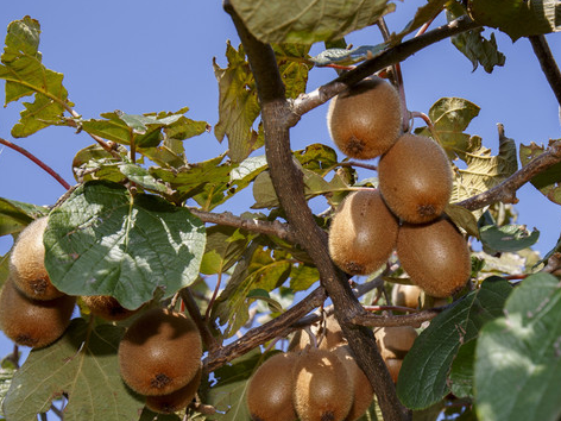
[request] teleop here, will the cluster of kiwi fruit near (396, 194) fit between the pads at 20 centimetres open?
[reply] Yes
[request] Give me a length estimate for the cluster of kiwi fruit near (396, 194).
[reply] 14.0 centimetres
